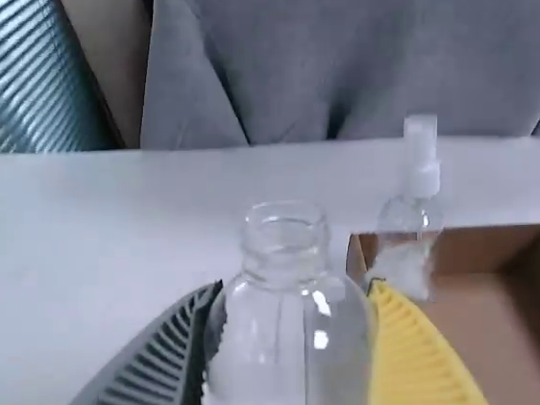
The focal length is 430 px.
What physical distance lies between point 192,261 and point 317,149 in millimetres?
190

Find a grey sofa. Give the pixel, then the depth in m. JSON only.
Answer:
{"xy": [346, 56], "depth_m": 0.408}

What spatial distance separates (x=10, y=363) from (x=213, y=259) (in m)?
0.160

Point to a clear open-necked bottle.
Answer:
(287,326)

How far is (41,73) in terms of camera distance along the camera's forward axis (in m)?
0.852

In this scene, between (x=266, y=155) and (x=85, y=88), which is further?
(x=85, y=88)

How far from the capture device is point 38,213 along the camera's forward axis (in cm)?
40.3

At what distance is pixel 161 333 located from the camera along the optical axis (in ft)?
0.328

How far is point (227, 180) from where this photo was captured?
436mm

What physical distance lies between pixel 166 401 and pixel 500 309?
306 millimetres

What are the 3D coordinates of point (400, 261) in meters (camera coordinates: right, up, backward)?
(0.080, -0.036, -0.265)

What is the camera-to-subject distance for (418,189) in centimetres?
24.8

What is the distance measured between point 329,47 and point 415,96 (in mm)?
101

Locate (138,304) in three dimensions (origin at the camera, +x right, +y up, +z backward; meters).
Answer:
(-0.101, -0.078, -0.331)

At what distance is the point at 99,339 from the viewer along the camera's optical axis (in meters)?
0.311

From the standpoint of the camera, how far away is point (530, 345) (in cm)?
29.8

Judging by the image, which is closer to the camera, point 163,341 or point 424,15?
point 163,341

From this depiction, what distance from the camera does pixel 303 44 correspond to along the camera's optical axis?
0.406 metres

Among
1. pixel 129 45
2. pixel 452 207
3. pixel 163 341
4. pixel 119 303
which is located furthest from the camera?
pixel 129 45
